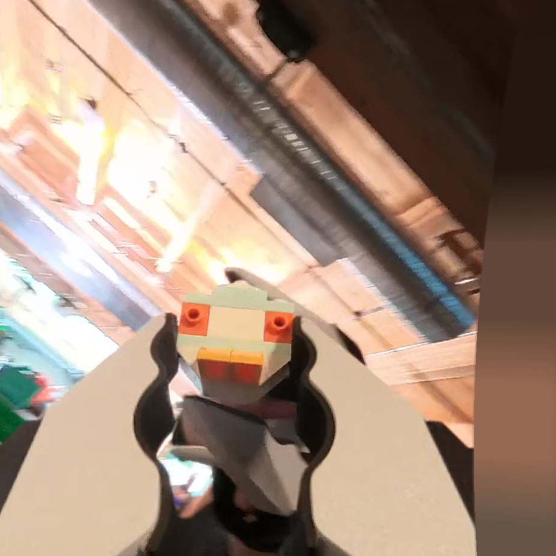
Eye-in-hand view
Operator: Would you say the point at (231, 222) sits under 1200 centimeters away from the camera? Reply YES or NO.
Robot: YES
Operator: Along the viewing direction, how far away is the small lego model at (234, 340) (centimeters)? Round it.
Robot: Estimated at 13 centimeters.
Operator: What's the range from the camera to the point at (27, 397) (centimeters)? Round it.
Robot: I'd say 370 centimeters.
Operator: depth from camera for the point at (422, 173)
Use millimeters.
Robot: Close to 2729 millimeters.
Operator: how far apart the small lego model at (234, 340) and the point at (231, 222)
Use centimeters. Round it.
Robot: About 511 centimeters, straight-line.
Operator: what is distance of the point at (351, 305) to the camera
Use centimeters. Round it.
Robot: Maybe 469 centimeters.
